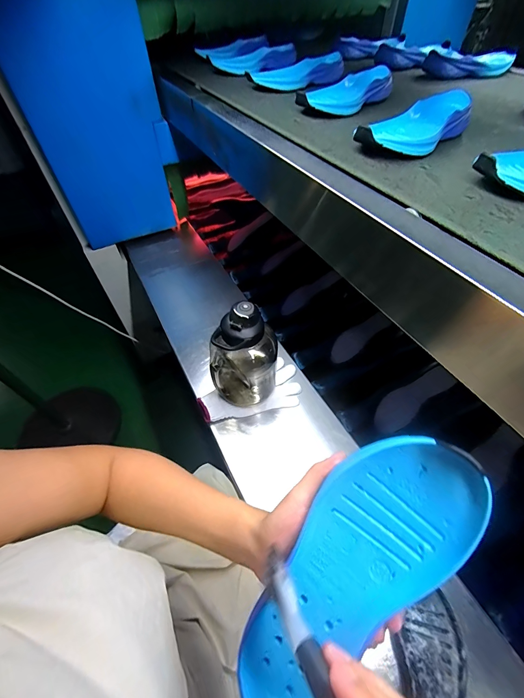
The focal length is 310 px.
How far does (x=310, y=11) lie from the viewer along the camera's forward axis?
0.89 metres

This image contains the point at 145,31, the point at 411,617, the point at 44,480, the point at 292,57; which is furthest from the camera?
the point at 292,57

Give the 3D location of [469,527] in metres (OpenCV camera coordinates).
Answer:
(0.127, 0.110, 0.189)

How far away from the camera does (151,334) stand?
1.24m

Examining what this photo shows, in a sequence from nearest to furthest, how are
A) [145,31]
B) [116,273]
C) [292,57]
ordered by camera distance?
1. [145,31]
2. [292,57]
3. [116,273]

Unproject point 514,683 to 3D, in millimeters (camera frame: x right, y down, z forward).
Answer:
(328, 435, 399)

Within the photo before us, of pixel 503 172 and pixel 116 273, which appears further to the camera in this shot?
pixel 116 273

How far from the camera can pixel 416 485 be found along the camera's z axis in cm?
20.8

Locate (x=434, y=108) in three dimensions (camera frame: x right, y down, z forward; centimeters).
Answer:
(26.9, -37.7, 48.1)

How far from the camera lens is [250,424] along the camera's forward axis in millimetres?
645

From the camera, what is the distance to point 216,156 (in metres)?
0.62

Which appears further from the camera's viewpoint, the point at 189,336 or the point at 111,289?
the point at 111,289

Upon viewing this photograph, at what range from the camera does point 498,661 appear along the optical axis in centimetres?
41.5

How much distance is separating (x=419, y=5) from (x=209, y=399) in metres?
1.35

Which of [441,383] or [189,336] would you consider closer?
[441,383]

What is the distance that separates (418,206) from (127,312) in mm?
1000

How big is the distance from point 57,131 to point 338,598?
1180 mm

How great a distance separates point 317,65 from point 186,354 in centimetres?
69.7

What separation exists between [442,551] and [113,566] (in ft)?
0.76

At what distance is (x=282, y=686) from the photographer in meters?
0.22

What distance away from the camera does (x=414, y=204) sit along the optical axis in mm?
356

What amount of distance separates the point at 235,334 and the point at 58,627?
0.39 m

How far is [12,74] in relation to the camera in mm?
635
